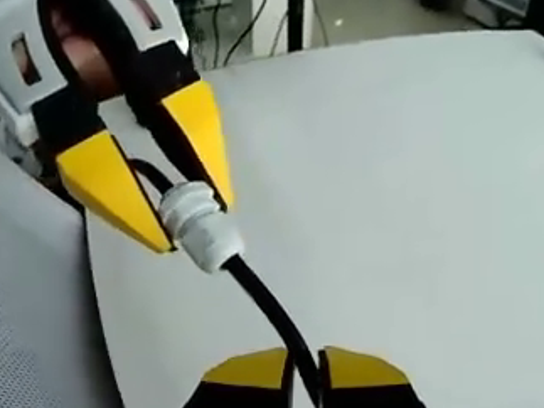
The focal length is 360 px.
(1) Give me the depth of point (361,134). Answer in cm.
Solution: 42.5 centimetres
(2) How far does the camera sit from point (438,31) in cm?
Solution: 247.0 centimetres
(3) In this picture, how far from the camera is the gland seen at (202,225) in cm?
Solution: 11.5 centimetres
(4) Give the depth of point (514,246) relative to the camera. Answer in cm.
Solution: 30.8 centimetres
